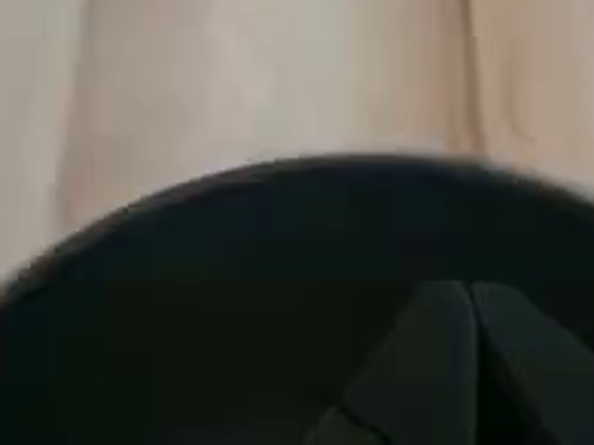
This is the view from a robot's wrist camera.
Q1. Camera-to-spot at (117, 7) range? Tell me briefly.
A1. The spot at (117, 7) sits about 352mm away.

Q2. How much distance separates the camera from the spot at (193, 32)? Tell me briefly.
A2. 347mm, roughly.

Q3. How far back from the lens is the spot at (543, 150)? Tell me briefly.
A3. 328mm or so.

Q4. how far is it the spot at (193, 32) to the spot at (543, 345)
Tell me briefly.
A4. About 277mm.

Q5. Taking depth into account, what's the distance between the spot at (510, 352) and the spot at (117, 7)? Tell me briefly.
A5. My estimate is 291mm.

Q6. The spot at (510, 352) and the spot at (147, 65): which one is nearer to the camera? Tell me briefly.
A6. Looks like the spot at (510, 352).

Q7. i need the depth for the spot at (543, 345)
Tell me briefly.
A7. About 87mm.

